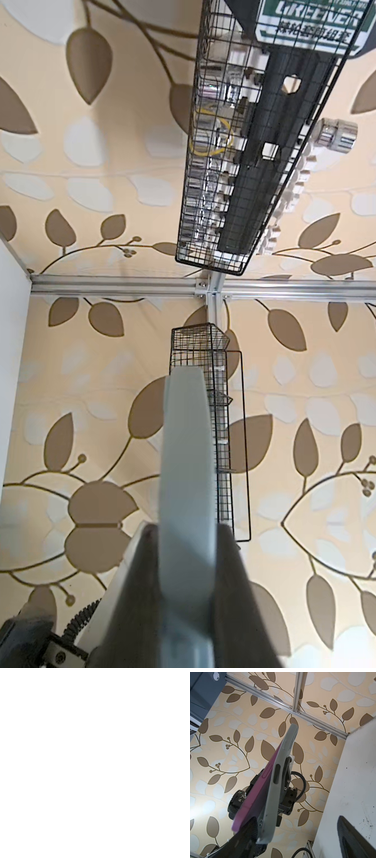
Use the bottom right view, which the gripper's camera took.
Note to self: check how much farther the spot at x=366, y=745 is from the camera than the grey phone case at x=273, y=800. 34.6 cm
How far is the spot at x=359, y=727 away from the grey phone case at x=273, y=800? 70.5 cm
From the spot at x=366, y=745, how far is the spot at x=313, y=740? 36.1 cm
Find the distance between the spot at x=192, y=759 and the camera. 75.0 cm
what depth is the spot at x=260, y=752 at 74.8 cm
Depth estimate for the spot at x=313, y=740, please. 75.0 cm
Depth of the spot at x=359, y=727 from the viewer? 56.2 cm
